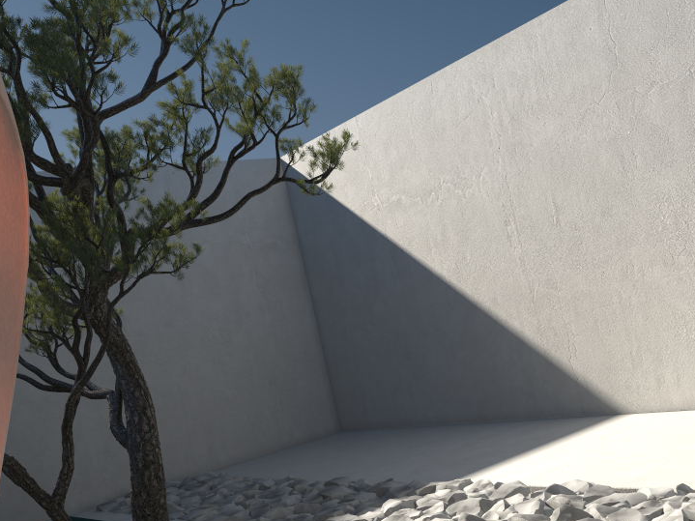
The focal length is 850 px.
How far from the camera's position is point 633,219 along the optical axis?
5459 millimetres

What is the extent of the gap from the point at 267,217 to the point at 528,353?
10.3 ft

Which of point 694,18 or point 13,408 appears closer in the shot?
point 694,18

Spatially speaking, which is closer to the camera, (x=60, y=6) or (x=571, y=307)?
(x=60, y=6)

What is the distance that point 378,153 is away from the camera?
7.37 metres

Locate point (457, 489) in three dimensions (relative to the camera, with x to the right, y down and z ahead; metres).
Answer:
(0.58, 1.21, 4.41)

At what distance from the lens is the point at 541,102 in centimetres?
594

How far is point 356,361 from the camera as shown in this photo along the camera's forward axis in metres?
7.98

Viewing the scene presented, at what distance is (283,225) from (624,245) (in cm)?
377

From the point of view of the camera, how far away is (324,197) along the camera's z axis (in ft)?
26.4

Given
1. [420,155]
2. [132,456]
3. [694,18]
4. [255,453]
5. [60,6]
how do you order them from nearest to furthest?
[60,6]
[132,456]
[694,18]
[420,155]
[255,453]

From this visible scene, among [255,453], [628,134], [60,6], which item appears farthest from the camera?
[255,453]

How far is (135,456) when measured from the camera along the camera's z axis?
4047 mm

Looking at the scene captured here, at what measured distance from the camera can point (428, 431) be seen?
6.93 m

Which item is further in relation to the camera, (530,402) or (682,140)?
(530,402)

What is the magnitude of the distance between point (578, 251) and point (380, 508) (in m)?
2.46

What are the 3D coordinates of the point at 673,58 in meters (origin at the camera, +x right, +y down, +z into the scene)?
(1.94, -1.20, 5.14)

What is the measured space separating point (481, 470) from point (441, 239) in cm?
246

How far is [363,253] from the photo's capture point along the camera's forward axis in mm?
7686

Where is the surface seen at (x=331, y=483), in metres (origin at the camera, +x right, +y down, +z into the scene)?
(-0.11, 1.41, 5.33)

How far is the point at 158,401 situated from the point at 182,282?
1078 mm

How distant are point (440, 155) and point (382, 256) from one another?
1146 millimetres

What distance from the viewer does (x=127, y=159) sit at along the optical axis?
528 cm
